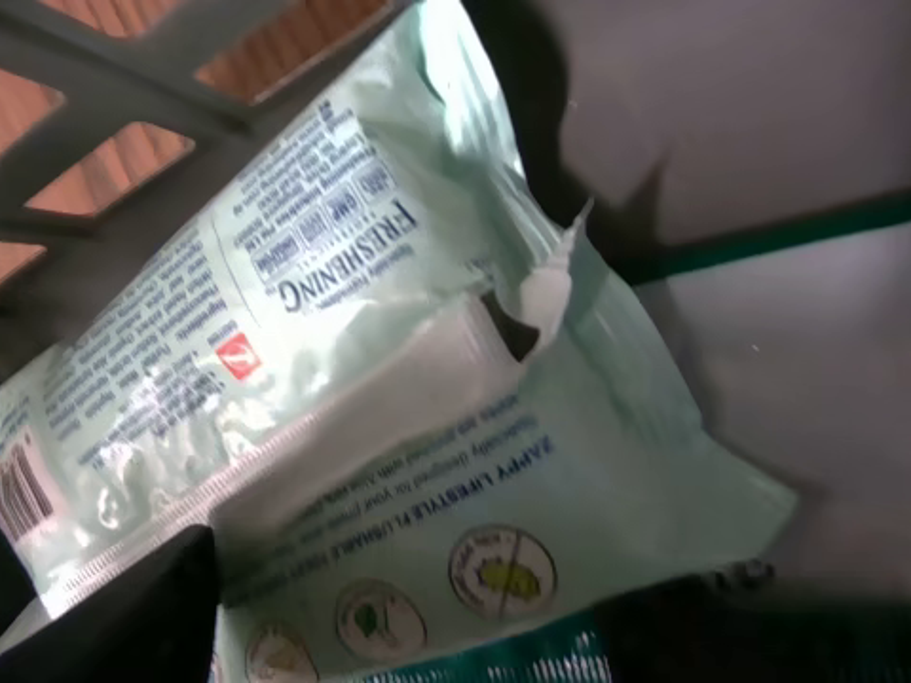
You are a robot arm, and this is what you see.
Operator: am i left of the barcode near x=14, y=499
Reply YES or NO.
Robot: NO
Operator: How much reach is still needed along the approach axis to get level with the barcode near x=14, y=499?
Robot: 0.8 cm ahead.
